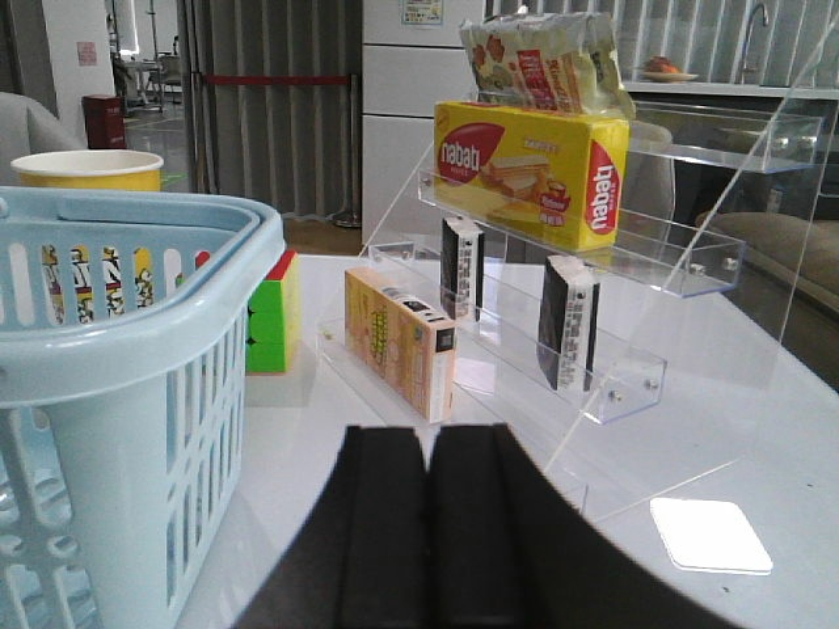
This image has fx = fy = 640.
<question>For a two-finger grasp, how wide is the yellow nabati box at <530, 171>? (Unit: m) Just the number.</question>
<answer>0.092</answer>
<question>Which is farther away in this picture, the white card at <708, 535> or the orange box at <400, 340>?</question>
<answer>orange box</answer>
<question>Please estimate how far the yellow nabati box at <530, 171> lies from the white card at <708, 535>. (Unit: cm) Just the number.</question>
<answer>27.5</answer>
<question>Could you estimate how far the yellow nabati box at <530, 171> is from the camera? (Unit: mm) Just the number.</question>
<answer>490</answer>
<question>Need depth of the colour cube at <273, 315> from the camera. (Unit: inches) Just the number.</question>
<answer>22.1</answer>
